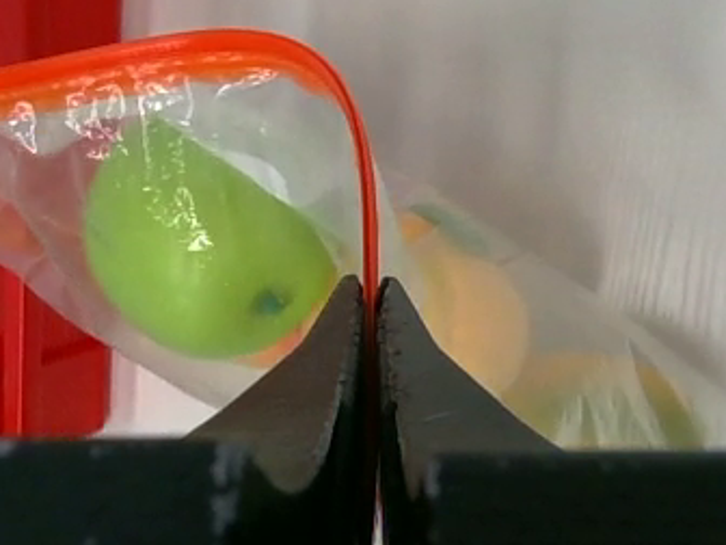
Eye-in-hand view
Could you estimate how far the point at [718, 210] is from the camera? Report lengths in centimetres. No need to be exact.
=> 31 centimetres
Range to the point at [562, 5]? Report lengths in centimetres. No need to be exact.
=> 32 centimetres
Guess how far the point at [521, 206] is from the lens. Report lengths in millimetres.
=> 345 millimetres
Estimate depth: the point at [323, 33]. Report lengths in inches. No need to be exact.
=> 15 inches
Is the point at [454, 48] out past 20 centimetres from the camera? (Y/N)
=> Y
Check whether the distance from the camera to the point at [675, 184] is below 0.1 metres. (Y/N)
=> N
